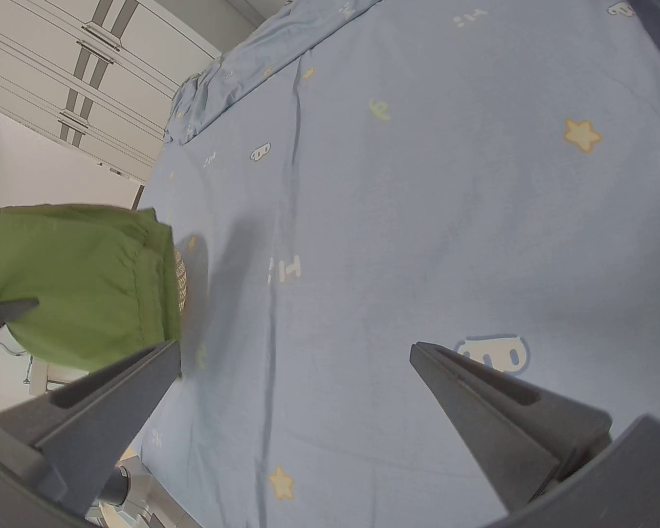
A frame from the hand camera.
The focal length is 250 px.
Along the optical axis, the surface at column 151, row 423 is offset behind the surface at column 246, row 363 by 9 cm.
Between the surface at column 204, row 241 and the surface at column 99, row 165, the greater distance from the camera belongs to the surface at column 99, row 165.
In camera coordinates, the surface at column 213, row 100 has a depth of 62 cm.
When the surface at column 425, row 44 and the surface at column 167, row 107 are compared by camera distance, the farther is the surface at column 167, row 107.
